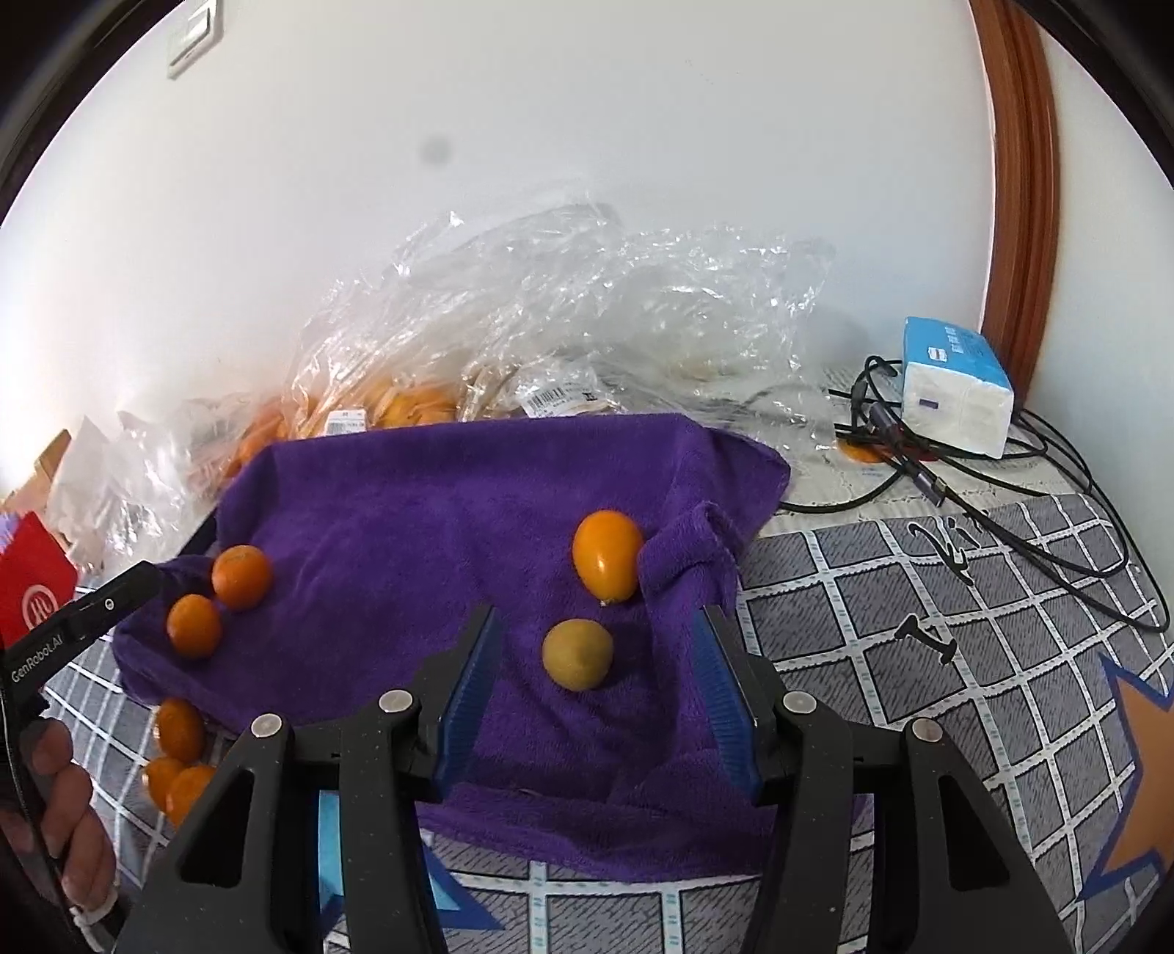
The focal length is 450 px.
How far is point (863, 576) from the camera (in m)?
0.180
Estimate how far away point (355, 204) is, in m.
0.292
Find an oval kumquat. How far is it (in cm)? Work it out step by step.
Position in the image: (606, 555)
Endpoints: (598, 600), (613, 510)
Size in pixels = sqrt((613 - 598)^2 + (600 - 510)^2) = 91 px
True size: about 3.9 cm
Distance = focal length * true size / size in pixels = 450 * 3.9 / 91 = 19.3 cm
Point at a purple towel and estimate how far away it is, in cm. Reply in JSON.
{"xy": [441, 500], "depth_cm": 26.5}
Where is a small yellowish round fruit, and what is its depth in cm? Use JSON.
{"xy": [578, 654], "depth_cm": 15.3}
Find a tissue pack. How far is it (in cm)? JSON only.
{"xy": [954, 386], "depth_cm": 23.0}
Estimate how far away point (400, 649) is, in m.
0.183
